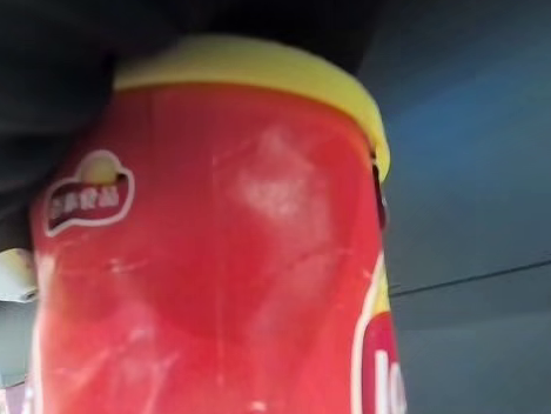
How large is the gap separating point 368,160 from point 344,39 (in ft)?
0.09

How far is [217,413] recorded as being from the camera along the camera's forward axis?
0.07 meters

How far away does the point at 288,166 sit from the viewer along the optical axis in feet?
0.25

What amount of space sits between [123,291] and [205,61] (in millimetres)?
41

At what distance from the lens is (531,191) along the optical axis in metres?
0.32

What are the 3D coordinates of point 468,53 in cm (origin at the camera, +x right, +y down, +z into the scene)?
(15.7, -12.4, 34.8)

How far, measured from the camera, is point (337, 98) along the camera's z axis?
80 mm

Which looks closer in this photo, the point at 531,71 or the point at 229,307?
the point at 229,307

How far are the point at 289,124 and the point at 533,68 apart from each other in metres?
0.32

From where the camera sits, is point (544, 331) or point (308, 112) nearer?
point (308, 112)

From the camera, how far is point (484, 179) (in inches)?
13.20

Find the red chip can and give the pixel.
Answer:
[216,308]

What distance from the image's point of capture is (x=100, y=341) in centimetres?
5.9

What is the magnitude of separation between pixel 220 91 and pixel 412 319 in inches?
13.72

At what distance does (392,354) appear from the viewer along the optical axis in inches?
3.53

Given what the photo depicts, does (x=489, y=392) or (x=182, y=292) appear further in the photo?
(x=489, y=392)

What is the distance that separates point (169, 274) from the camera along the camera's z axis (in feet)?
0.21

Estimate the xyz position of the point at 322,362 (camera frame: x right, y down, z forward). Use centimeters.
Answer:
(0.9, 3.0, 7.0)
